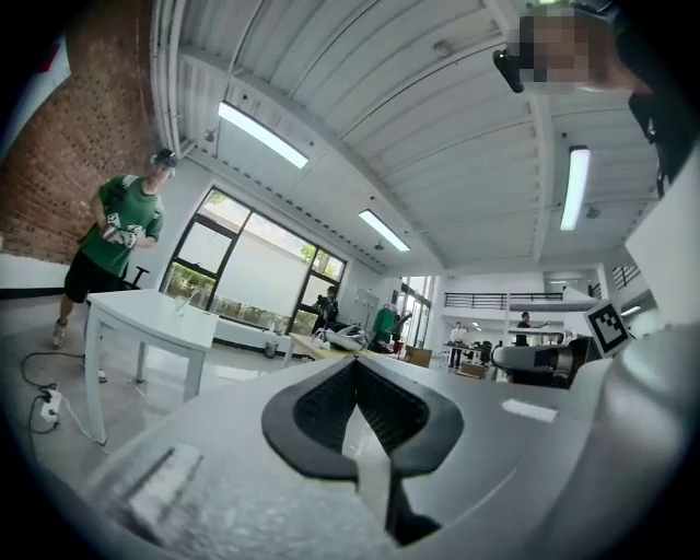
**Is the point at (360, 339) or the point at (393, 205) the nearer one?**
point at (360, 339)

**Please estimate how far the point at (360, 339) lies from the point at (331, 293). Give it in feet. Digits only.**
6.9

**Please report the distance between the lens and the point at (340, 253). Give it in feet. Digits only.**
13.5

**Report the depth value at the point at (261, 302). Give it in feet. Digits only.**
9.9

**The point at (478, 265) is how far from the point at (340, 253) (feet)? Digits only.**
10.4

**camera to the point at (331, 293) distance pls
Give it in feet. Digits only.**
11.8

**Please tell me the depth of the point at (478, 265) as seen from the camera. Give it in feet. Digits only.**
9.8

